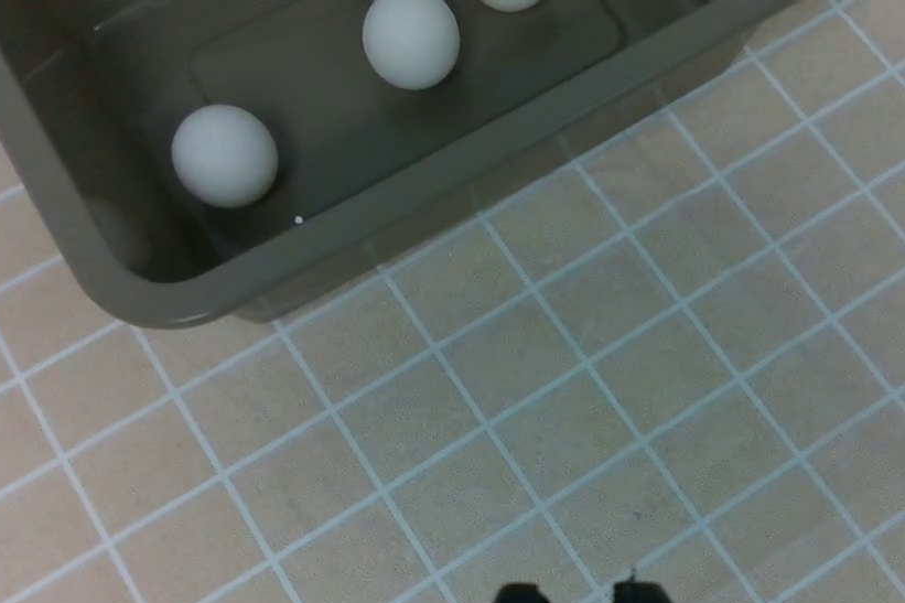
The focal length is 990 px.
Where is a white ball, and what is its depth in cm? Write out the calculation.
Pixel: (223, 144)
Edges: (172, 156), (277, 156)
Size in pixels = 277 - 172 = 105 px
Physical size ≈ 4.0 cm
Depth = focal length * physical size / size in pixels = 990 * 4.0 / 105 = 37.7 cm
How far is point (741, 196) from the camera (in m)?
0.428
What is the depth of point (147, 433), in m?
0.390
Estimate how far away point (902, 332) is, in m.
0.410
